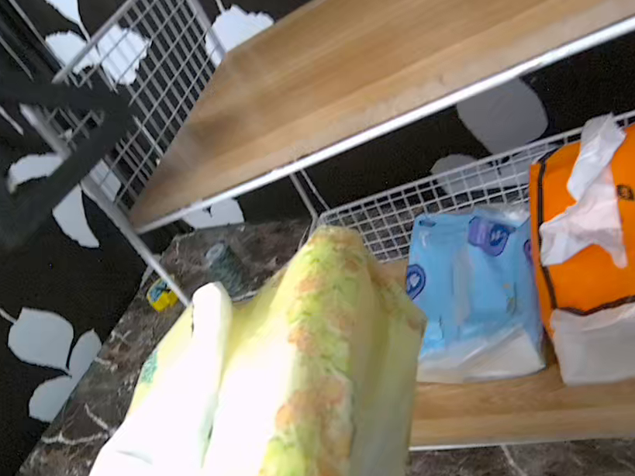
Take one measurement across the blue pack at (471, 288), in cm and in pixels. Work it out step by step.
True size ≈ 13.5 cm
Edge pixels: (464, 213), (481, 380)
Apparent size = √((481 − 464)² + (380 − 213)²) = 168 px
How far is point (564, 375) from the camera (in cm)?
34.1
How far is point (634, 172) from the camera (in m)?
0.330
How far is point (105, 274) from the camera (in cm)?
78.7
